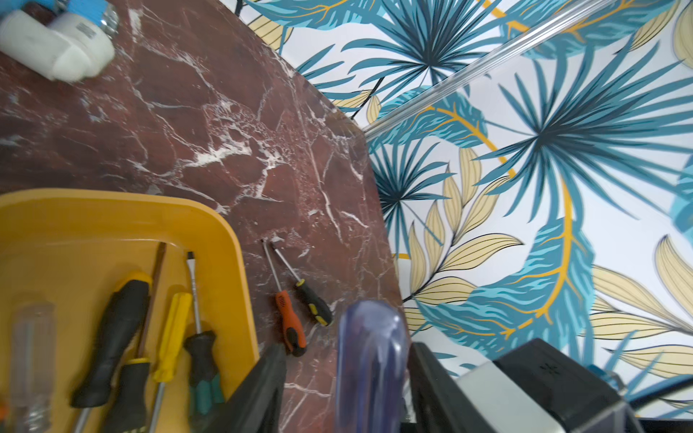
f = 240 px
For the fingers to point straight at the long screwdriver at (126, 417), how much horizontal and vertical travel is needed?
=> Left by 15.7 centimetres, down by 11.0 centimetres.
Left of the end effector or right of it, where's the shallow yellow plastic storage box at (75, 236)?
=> Left.
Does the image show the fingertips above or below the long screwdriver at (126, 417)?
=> Above.
